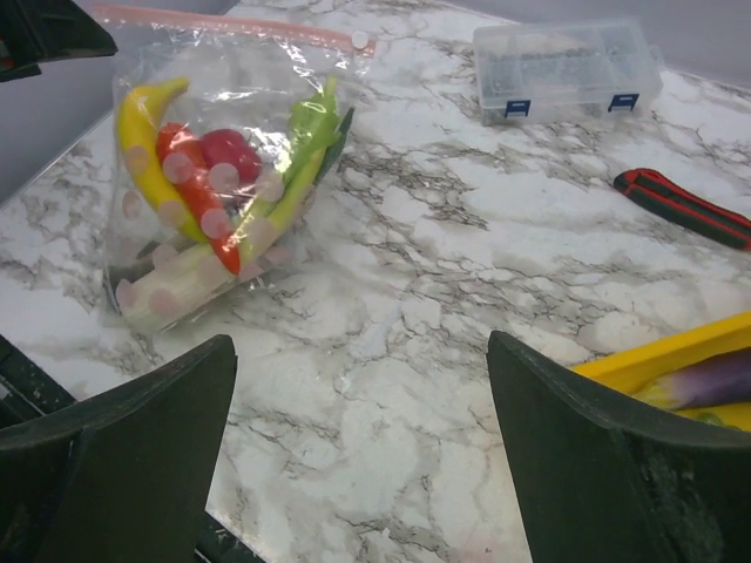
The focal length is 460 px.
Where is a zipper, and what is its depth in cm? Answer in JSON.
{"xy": [330, 41], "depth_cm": 43.8}
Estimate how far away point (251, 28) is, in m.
0.43
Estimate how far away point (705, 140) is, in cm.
51.9
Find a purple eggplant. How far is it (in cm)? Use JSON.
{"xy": [718, 380], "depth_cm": 36.5}
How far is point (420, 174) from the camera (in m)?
0.54
